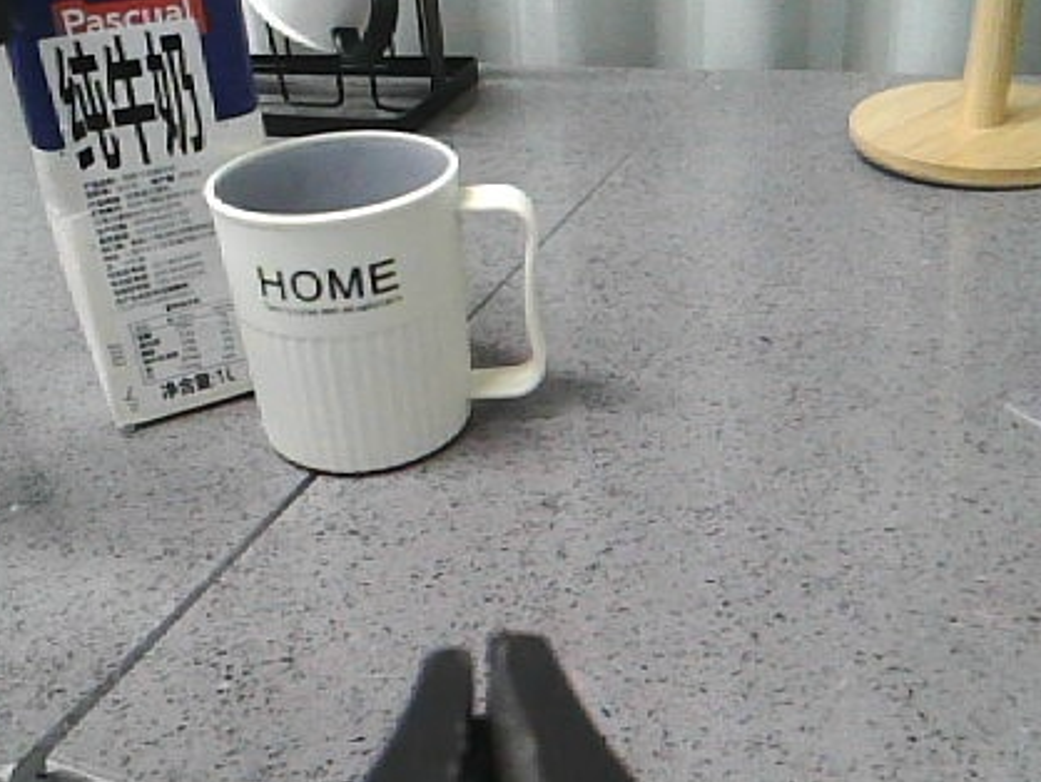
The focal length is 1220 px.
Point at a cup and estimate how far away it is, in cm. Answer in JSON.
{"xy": [339, 225], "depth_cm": 36.9}
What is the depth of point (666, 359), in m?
0.471
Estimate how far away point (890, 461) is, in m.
0.401
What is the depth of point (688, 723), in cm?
31.1
